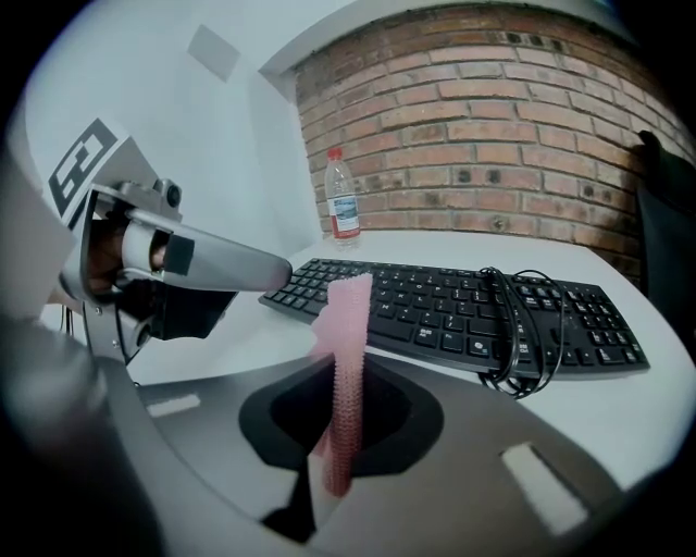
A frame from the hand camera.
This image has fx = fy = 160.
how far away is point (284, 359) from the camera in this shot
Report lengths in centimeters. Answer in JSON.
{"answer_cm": 13.9}
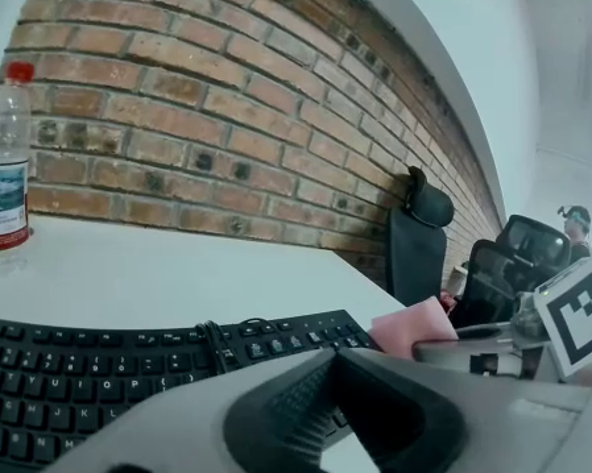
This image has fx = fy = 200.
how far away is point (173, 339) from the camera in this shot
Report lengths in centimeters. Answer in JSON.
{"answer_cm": 13.7}
